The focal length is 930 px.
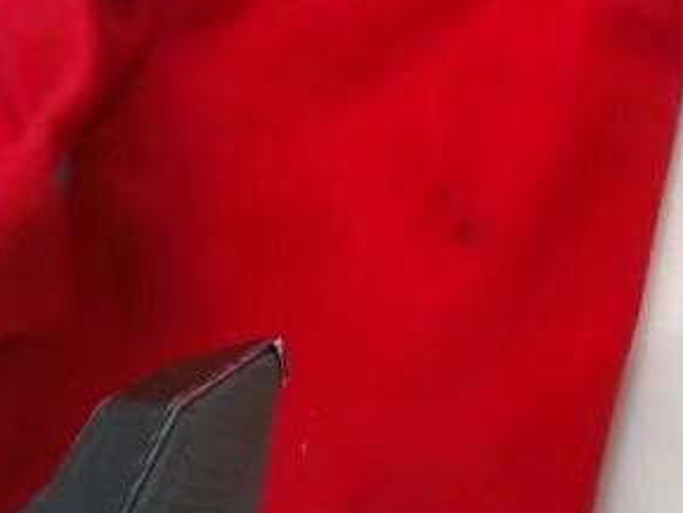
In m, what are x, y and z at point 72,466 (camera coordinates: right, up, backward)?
(-0.019, -0.015, -0.071)

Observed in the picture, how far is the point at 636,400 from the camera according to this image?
0.131 m

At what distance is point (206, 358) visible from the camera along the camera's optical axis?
9.5 centimetres

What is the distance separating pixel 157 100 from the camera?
0.183 meters

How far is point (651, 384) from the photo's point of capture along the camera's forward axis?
13.1cm

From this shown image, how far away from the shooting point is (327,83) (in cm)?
17.0

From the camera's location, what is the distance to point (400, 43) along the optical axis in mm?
169

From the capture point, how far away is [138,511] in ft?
0.217

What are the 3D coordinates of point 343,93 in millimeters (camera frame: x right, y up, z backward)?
(1, 29, -169)

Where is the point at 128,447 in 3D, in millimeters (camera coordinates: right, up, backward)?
(-15, -14, -71)

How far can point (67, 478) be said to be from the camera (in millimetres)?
70

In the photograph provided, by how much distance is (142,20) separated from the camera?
7.42 inches
